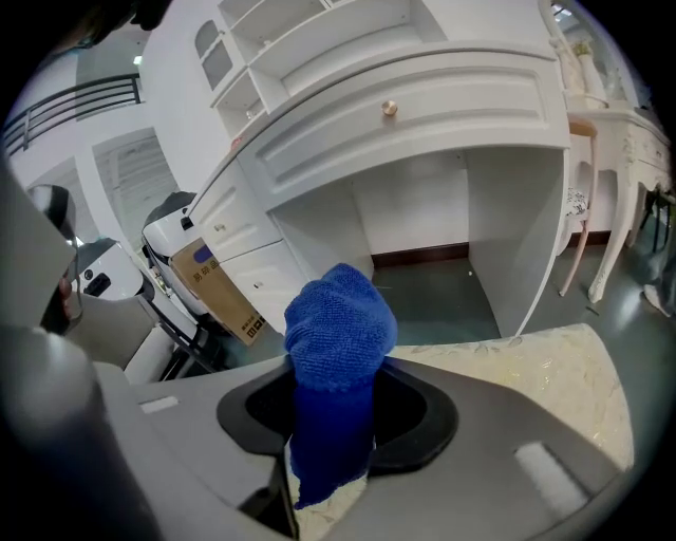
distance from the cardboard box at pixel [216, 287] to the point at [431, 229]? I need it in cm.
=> 122.6 cm
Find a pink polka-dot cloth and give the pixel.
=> not in this picture
